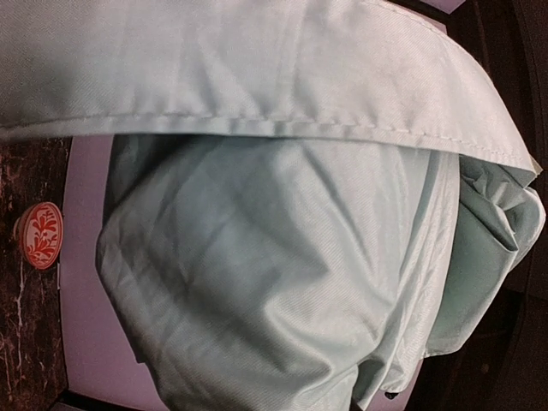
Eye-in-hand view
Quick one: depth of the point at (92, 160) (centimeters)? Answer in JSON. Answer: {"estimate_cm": 56.1}
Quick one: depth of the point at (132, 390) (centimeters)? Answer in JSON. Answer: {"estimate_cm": 6.0}
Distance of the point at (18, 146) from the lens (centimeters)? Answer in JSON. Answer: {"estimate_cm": 35.6}
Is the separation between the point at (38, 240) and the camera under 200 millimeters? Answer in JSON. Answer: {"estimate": false}
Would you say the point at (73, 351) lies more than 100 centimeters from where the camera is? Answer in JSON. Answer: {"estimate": false}
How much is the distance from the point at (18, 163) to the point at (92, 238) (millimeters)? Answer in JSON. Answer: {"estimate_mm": 247}
